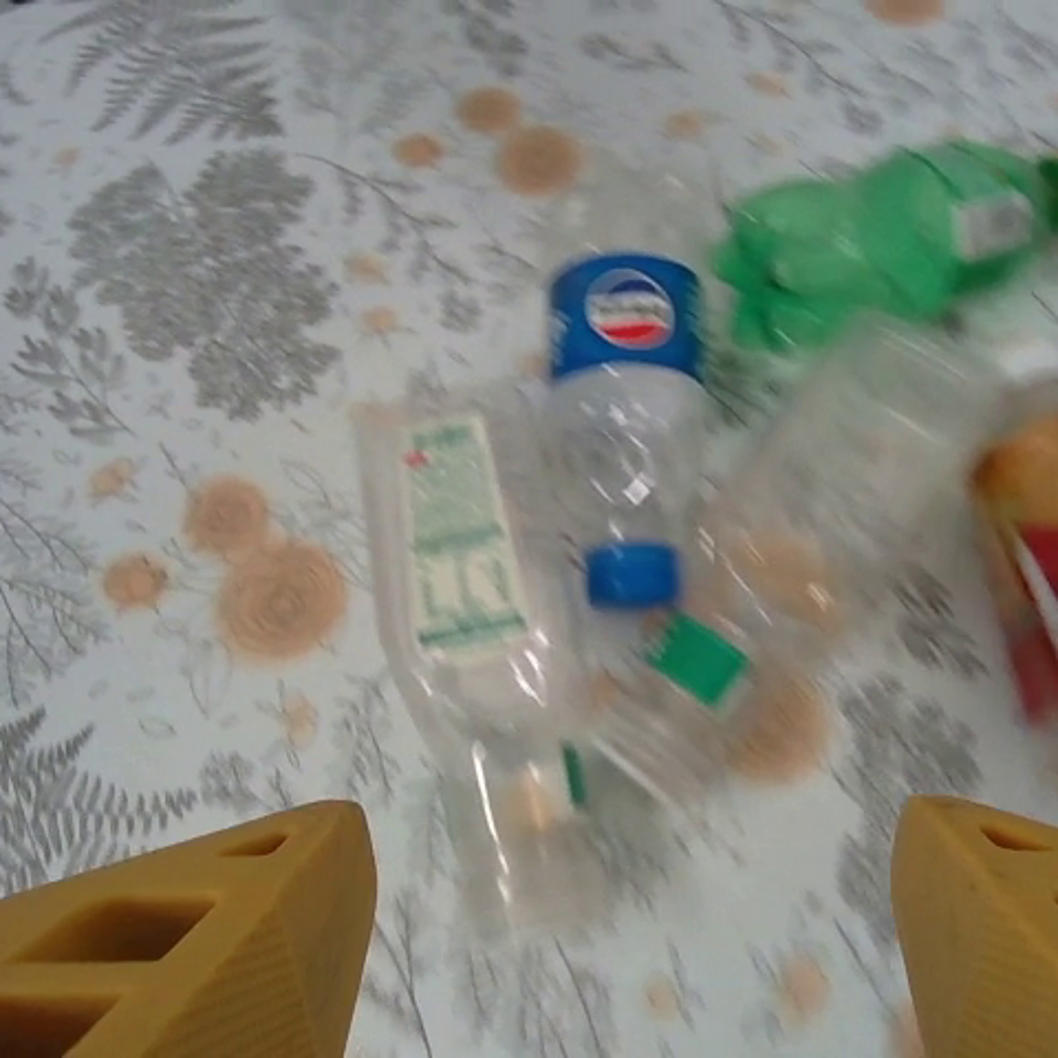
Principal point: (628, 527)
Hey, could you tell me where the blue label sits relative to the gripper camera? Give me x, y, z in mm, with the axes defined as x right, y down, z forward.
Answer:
(-2, -71, 281)
